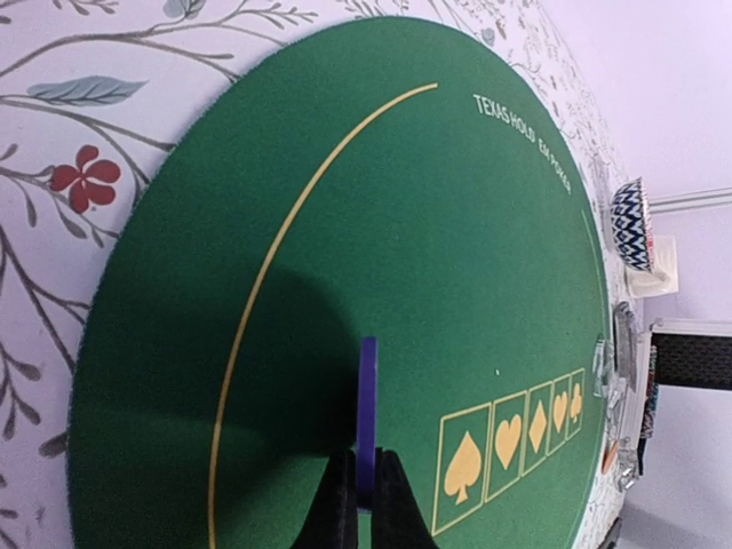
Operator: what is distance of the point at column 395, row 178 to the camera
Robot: 13.7 centimeters.
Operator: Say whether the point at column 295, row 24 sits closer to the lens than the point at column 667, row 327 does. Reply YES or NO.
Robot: YES.
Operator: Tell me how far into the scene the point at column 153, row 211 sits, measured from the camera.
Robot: 8.0 centimeters.
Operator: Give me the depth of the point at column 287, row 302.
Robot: 10.3 centimeters.
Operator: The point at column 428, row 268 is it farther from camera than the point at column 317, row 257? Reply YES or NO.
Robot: YES.
